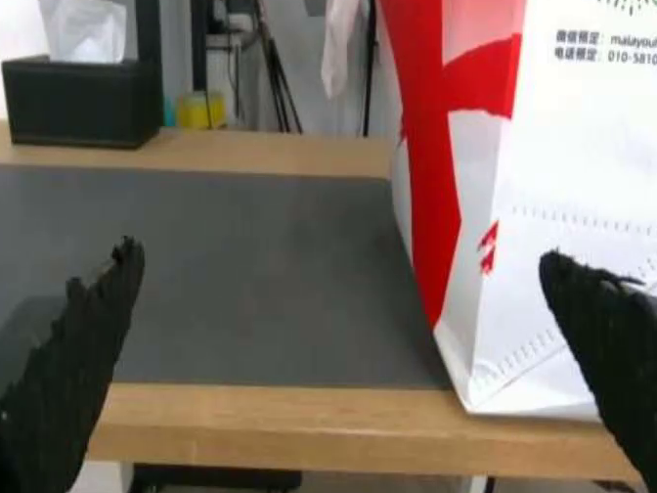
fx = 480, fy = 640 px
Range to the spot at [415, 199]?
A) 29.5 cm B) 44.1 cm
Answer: A
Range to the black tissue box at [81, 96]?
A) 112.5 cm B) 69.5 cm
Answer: B
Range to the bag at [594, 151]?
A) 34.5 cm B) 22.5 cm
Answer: B
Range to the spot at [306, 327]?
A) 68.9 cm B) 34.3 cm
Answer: B
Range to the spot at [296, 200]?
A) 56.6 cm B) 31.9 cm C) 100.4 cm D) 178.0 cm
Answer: A
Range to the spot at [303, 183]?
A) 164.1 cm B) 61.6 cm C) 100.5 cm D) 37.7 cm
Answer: B
